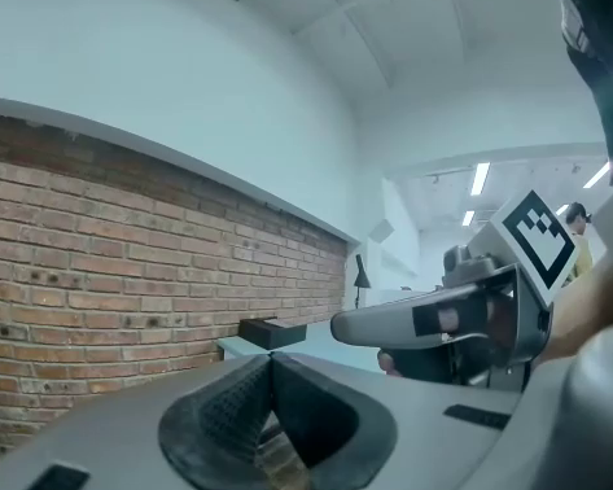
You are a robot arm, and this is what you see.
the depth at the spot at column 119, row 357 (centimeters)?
40.2 cm

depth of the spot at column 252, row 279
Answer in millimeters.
911 mm

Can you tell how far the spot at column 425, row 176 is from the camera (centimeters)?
336.1 cm

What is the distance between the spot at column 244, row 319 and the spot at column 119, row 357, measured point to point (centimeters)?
53.6 cm

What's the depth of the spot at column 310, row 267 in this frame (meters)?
1.325 m

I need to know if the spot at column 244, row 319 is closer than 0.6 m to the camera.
no

